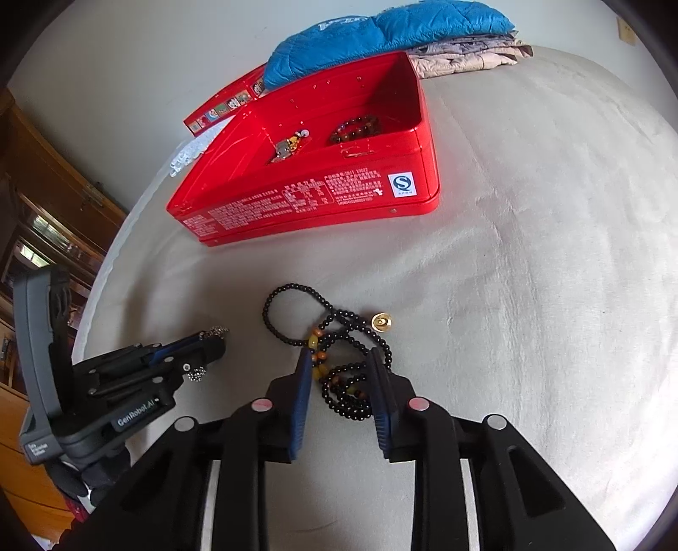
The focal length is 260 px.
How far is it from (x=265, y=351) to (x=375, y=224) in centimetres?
11.9

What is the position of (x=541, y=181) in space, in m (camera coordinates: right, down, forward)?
(0.157, -0.083, 0.143)

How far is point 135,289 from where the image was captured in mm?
315

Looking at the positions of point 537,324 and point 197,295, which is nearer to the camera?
point 537,324

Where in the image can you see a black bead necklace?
(339, 359)

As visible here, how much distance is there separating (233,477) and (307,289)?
0.138 metres

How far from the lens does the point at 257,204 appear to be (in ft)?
0.623

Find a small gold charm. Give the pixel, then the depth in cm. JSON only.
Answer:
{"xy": [381, 321], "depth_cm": 14.7}

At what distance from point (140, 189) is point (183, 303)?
1341 millimetres

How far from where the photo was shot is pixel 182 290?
248 mm

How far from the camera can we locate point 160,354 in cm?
15.2

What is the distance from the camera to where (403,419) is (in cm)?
7.1

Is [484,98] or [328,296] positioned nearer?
[328,296]

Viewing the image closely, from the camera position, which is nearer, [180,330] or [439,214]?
[439,214]

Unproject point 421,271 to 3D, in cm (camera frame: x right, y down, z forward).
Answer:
(5.0, -1.1, 15.3)

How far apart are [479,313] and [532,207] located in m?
0.092

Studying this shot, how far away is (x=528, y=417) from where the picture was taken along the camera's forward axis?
92 mm

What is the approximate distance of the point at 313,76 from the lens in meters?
0.260

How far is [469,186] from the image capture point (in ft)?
0.547
